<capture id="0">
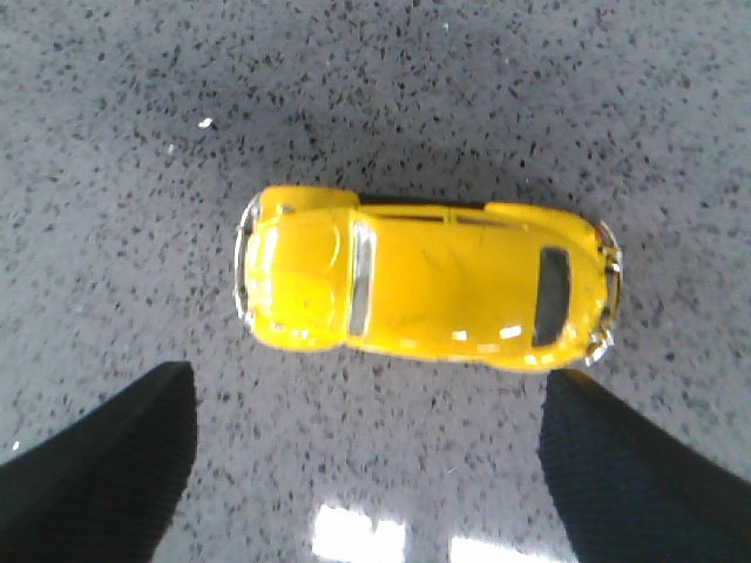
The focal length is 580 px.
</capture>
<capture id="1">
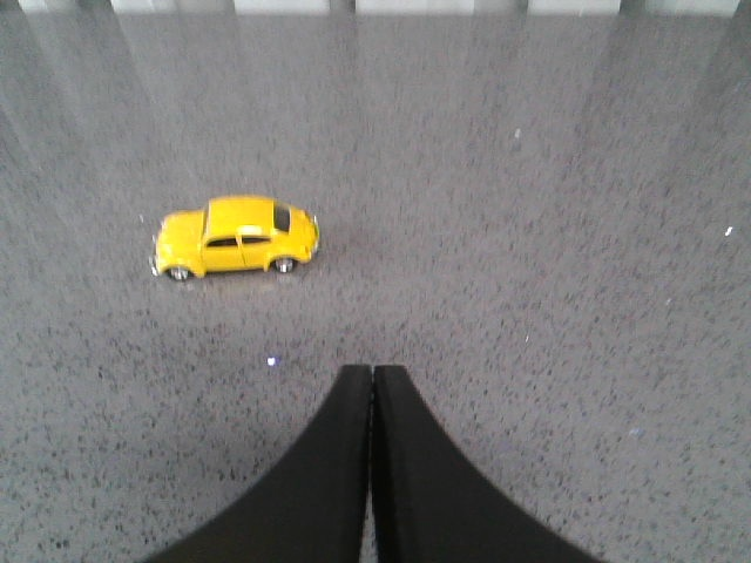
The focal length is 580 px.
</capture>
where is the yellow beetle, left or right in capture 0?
Right.
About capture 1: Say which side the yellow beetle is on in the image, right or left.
Left.
